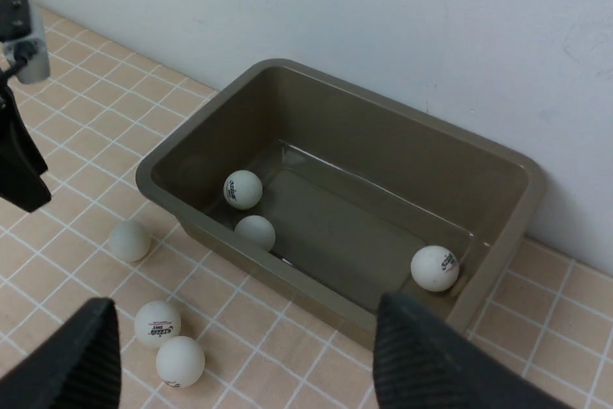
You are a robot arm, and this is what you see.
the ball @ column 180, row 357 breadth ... 39 mm
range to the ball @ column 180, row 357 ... 472 mm
